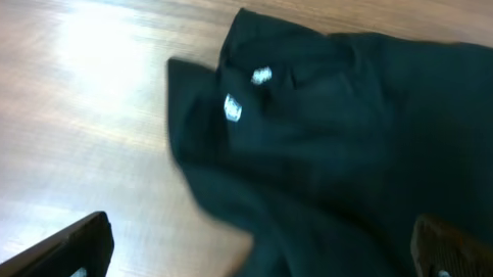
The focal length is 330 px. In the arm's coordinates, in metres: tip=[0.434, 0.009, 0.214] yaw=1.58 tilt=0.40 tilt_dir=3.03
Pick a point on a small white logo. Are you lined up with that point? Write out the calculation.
Small white logo: at (231, 105)
Going straight down, the gripper lands at: (251, 136)
Error right in the picture ~ -0.018 m
Error up in the picture ~ 0.028 m
Picture right, in the arm's axes = (cos(yaw), sin(yaw)) = (cos(1.58), sin(1.58)) = (-0.009, 1.000)
Picture up, in the arm's axes = (-sin(yaw), cos(yaw)) = (-1.000, -0.009)
Move = error right * picture right + error up * picture up = -0.018 * (-0.009, 1.000) + 0.028 * (-1.000, -0.009) = (-0.028, -0.018) m
Goal = tip + move = (0.434, 0.009) + (-0.028, -0.018) = (0.406, -0.009) m
Length of the move = sqrt((-0.028)**2 + (-0.018)**2) = 0.033 m
Lined up (within 0.02 m)? 0.033 >= 0.02, so no
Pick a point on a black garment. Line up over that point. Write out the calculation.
Black garment: at (394, 129)
Going straight down, the gripper lands at: (251, 136)
Error right in the picture ~ 0.142 m
Error up in the picture ~ 0.005 m
Picture right, in the arm's axes = (cos(yaw), sin(yaw)) = (cos(1.58), sin(1.58)) = (-0.009, 1.000)
Picture up, in the arm's axes = (-sin(yaw), cos(yaw)) = (-1.000, -0.009)
Move = error right * picture right + error up * picture up = 0.142 * (-0.009, 1.000) + 0.005 * (-1.000, -0.009) = (-0.006, 0.142) m
Goal = tip + move = (0.434, 0.009) + (-0.006, 0.142) = (0.428, 0.151) m
Length of the move = sqrt((-0.006)**2 + 0.142**2) = 0.142 m
Lined up before the move (within 0.02 m)? 0.142 >= 0.02, so no
